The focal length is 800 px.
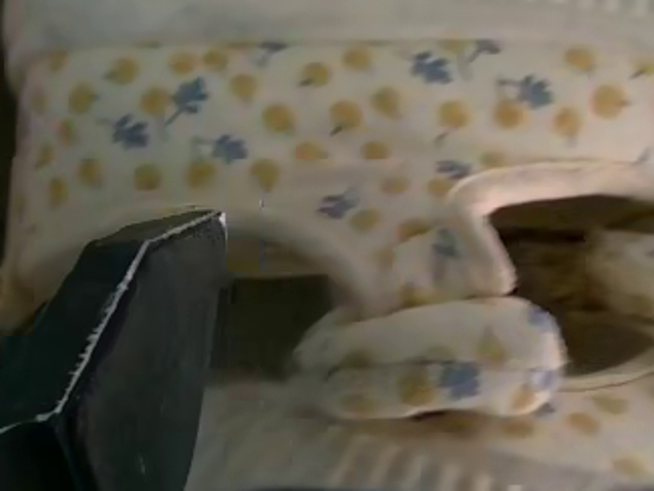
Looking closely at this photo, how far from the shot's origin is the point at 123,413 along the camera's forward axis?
0.070m

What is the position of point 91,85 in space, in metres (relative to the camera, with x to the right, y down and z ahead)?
(-0.050, -0.034, 0.174)

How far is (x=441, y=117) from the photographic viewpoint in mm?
169

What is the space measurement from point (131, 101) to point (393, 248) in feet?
0.210

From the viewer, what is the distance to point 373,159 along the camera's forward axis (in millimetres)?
168

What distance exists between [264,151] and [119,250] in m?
0.090

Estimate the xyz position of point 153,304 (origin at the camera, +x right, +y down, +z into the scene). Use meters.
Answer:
(-0.016, 0.006, 0.078)

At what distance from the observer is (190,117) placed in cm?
17.0

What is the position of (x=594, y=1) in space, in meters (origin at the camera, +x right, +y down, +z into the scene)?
(0.059, -0.054, 0.169)

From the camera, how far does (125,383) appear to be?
0.232 ft

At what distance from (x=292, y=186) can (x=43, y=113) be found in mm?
57

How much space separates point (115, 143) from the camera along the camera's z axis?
170mm

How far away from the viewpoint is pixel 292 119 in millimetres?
170

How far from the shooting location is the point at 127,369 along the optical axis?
2.79 inches

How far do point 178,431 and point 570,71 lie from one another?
0.411 ft

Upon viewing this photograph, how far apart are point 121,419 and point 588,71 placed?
137 mm

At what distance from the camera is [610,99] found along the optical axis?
0.561 feet

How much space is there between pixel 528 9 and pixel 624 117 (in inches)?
1.29
